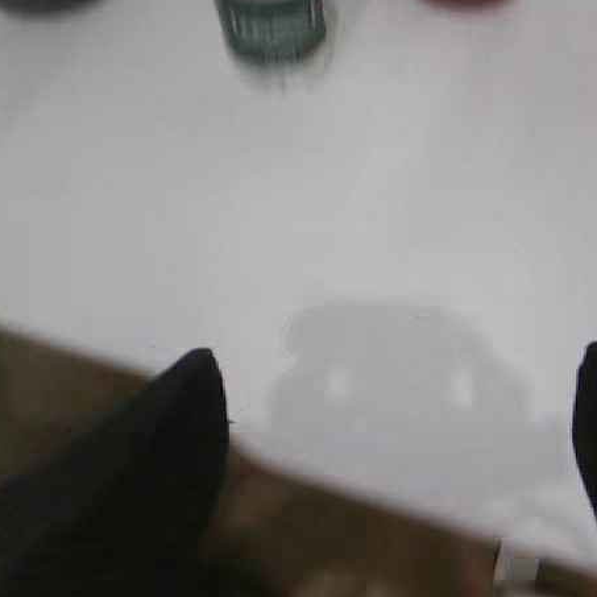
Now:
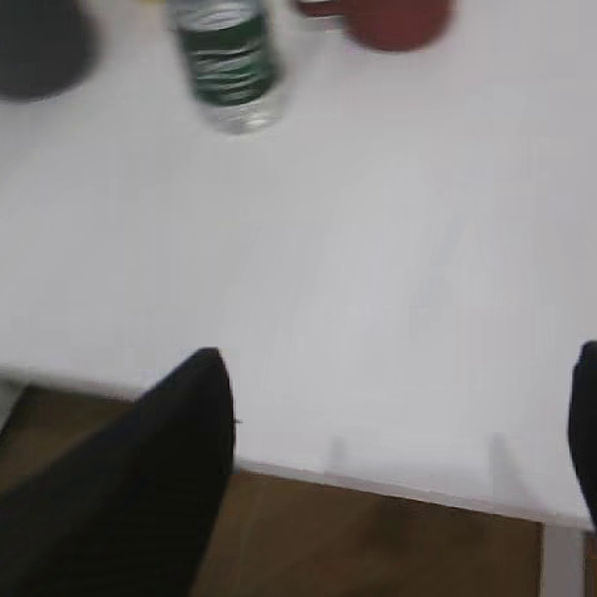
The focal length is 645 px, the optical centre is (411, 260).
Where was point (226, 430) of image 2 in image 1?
on the gripper
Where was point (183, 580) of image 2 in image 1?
on the gripper
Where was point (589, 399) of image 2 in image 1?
on the gripper
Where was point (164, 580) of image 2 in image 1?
on the gripper
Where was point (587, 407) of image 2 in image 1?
on the gripper
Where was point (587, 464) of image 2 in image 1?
on the gripper
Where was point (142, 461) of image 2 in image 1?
on the gripper
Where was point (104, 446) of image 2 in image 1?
on the gripper
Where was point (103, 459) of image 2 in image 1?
on the gripper
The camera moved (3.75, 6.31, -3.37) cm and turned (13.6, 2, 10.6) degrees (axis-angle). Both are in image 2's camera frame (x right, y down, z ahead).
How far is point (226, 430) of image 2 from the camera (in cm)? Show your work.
In image 1: it moves with the camera, so can't triangulate
Estimated depth ≈ 11.6 cm
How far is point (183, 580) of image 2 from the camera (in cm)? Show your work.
In image 1: it moves with the camera, so can't triangulate
Estimated depth ≈ 9.8 cm
